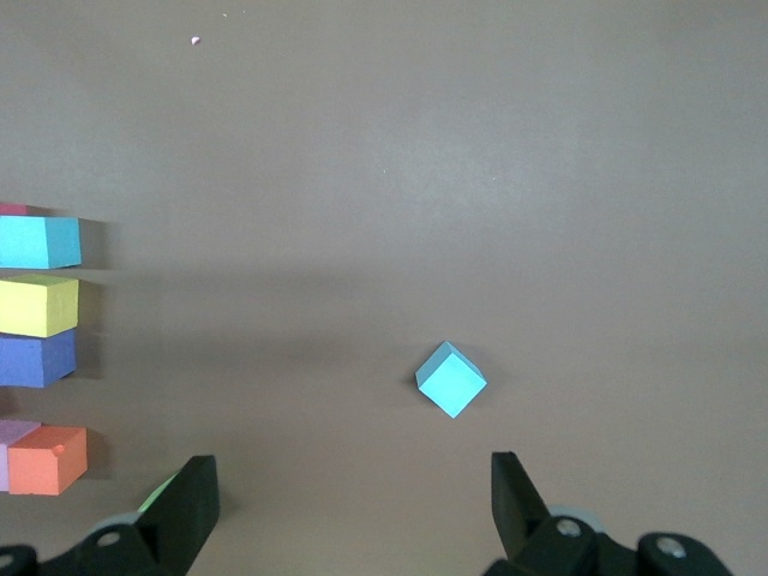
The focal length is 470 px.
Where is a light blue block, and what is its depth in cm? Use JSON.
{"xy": [43, 243], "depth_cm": 51.9}
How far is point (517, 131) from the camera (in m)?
0.572
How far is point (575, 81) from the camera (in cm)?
56.4
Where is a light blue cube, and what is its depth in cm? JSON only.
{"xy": [449, 378], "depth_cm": 56.1}
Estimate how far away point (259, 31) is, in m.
0.548
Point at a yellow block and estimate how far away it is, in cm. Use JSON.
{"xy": [39, 303], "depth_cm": 53.5}
